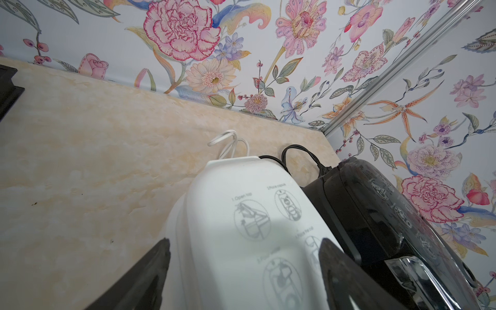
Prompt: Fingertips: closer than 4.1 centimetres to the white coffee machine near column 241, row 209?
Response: Yes.

